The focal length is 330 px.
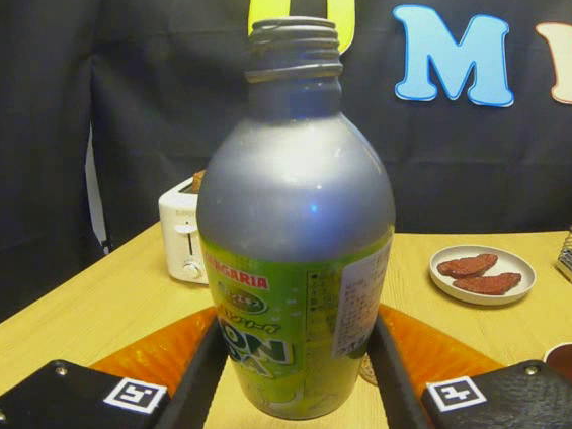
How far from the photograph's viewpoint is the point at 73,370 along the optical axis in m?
0.074

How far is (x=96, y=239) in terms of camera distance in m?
0.846

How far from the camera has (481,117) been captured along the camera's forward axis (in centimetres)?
68.2

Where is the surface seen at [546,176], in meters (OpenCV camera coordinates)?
(0.707, -0.095, 0.696)

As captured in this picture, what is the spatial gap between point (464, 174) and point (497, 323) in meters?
0.488

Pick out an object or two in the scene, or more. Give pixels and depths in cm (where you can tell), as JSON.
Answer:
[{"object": "white plate", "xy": [483, 273], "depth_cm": 48.5}, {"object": "orange coaster", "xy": [369, 372]}, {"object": "silver bottle", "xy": [295, 205], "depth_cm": 8.1}, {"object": "white toaster", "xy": [181, 236], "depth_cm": 45.9}]

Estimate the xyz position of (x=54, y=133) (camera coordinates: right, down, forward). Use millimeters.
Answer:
(-583, -211, 657)

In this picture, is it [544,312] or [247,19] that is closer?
[544,312]

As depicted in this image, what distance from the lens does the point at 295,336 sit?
9.9 cm

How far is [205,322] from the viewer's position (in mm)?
131

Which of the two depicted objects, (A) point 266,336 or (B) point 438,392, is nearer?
(B) point 438,392

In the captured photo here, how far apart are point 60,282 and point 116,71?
66.9 centimetres

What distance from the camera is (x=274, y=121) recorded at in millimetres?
86

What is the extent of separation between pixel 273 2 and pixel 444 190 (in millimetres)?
687

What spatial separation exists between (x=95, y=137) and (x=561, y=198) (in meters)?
1.327

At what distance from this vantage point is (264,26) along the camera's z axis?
0.077 m

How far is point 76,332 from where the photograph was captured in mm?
357

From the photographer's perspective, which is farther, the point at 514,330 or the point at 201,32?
the point at 201,32
